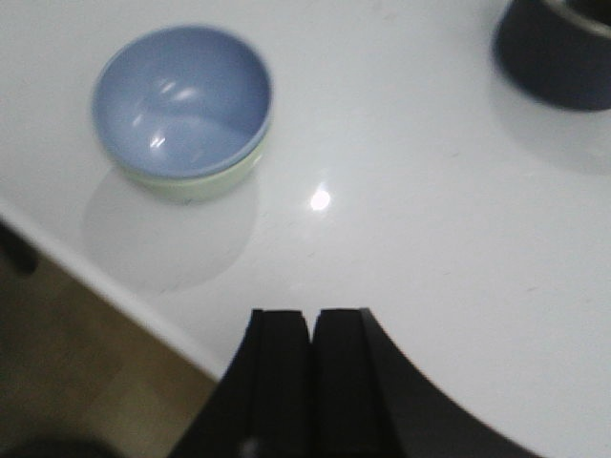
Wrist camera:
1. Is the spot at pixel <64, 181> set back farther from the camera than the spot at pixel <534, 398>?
Yes
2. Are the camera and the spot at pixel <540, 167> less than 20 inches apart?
Yes
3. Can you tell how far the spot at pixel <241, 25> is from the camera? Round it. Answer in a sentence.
By my estimate, the spot at pixel <241, 25> is 20 inches from the camera.
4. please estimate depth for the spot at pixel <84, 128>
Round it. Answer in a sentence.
Measured from the camera, the spot at pixel <84, 128> is 17 inches away.
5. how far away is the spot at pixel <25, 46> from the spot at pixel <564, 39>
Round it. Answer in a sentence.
Going straight from the spot at pixel <564, 39> to the spot at pixel <25, 46> covers 20 inches.
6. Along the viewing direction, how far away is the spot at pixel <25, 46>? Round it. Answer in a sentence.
The spot at pixel <25, 46> sits 19 inches from the camera.
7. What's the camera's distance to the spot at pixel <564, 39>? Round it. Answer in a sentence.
The camera is separated from the spot at pixel <564, 39> by 16 inches.
